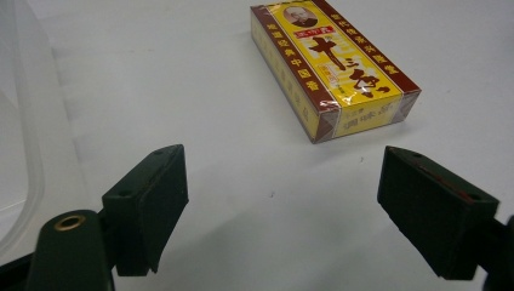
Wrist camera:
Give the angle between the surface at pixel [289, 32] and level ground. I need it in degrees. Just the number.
1
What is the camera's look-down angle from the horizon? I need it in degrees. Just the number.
52
